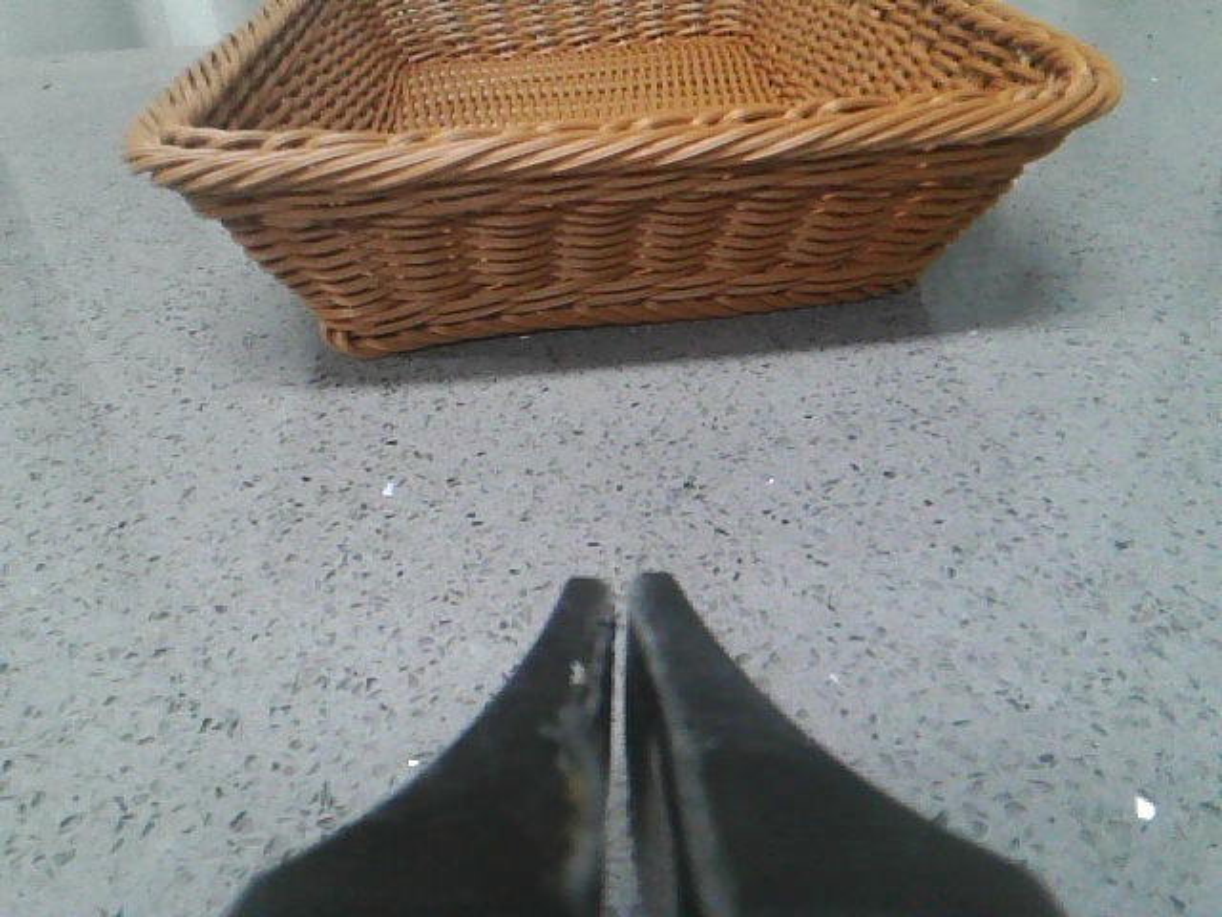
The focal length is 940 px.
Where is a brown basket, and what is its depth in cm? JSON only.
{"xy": [631, 213], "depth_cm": 22.3}
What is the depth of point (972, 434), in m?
0.222
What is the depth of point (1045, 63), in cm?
24.6
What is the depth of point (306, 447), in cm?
23.1
